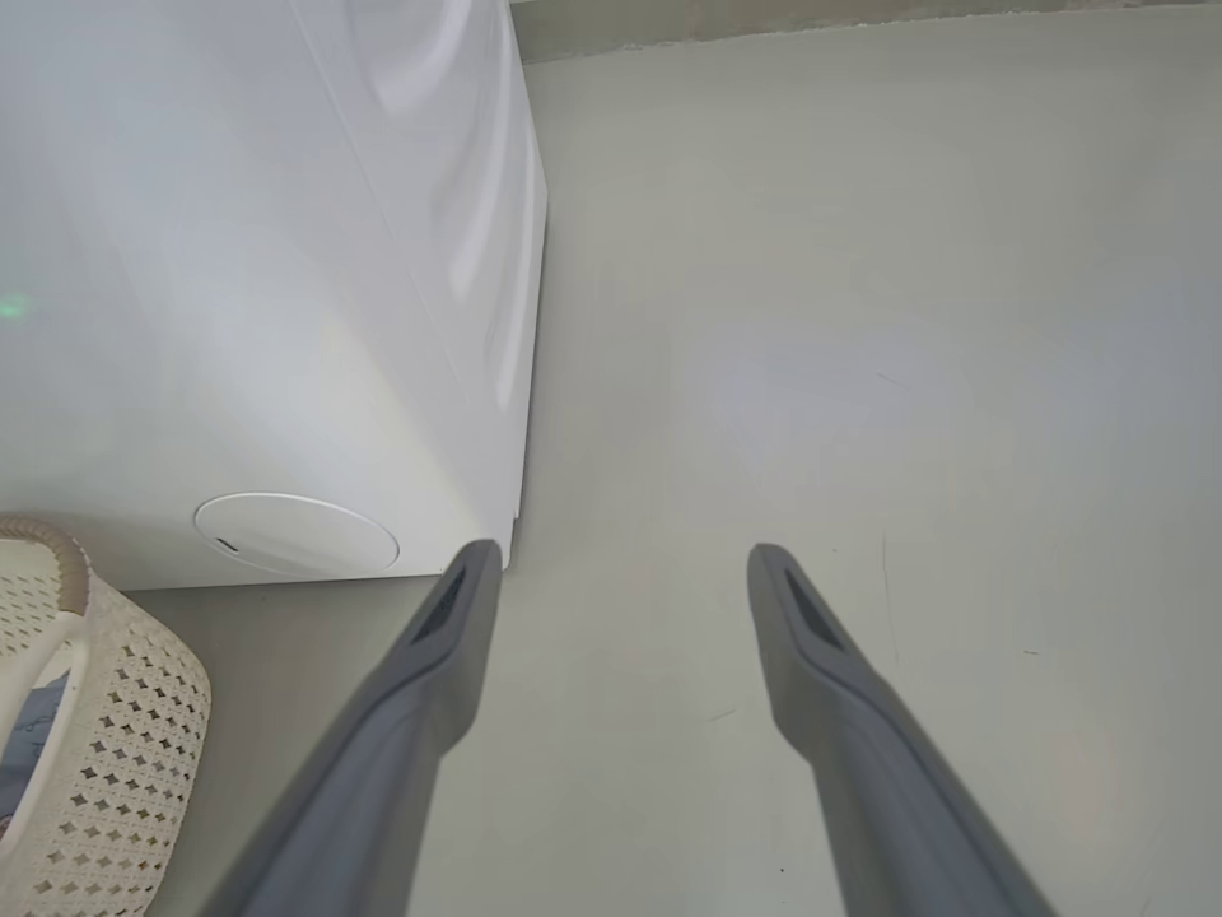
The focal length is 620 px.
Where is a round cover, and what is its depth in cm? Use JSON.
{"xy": [295, 534], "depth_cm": 34.8}
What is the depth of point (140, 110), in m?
0.151
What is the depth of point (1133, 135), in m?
0.574
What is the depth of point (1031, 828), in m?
0.297
